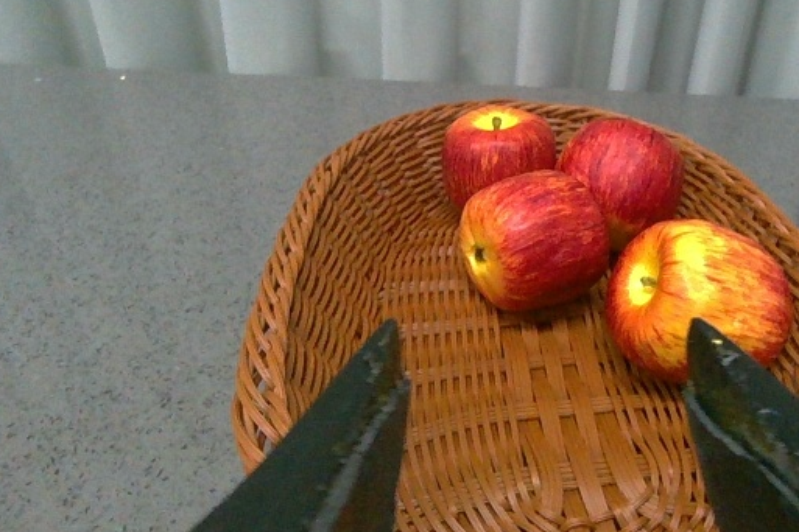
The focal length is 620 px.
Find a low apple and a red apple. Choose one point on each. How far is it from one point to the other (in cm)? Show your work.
Low apple: at (496, 142), depth ≈ 33.8 cm
Red apple: at (686, 269), depth ≈ 24.1 cm
Offset in the image plane ≈ 9.1 cm
Depth offset = 33.8 − 24.1 = 9.7 cm
Total distance = √(offset in the image plane² + depth offset²) = √(9.1² + 9.7²) = 13.3 cm
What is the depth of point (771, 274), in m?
0.25
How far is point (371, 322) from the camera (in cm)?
29.9
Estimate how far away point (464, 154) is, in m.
0.34
